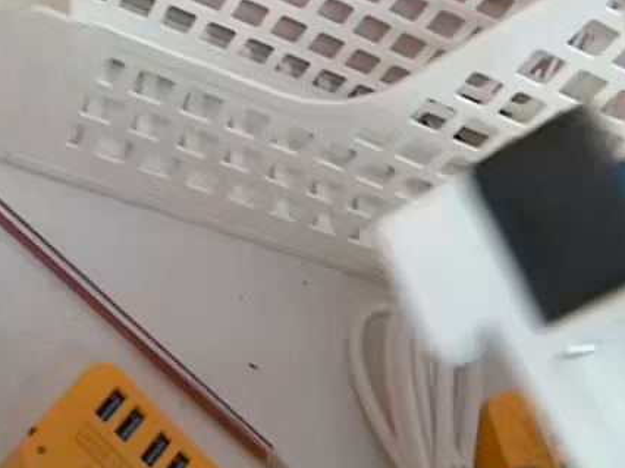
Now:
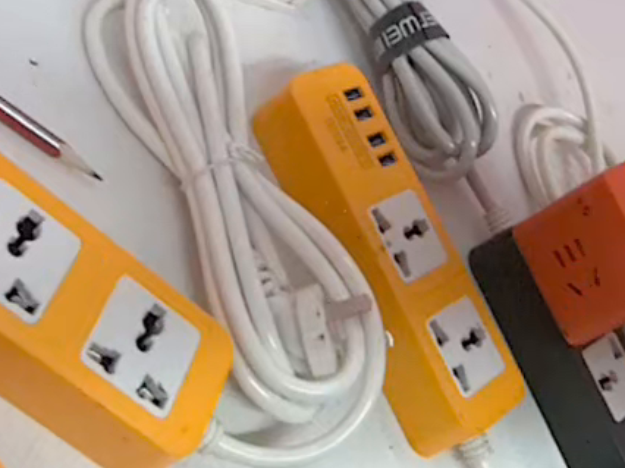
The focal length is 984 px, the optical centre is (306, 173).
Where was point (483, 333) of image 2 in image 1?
out of view
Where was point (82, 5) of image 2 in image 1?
[302, 310]
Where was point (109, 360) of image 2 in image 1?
out of view
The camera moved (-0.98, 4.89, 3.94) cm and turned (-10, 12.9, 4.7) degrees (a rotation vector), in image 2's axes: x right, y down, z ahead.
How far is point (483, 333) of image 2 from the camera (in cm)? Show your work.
Same point in image 1: out of view, so can't triangulate
Estimated depth ≈ 42.1 cm
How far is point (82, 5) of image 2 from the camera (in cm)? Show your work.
Same point in image 1: (302, 310)
Lens distortion: small, but non-square pixels can throw off triangulation
Estimated depth ≈ 40.1 cm
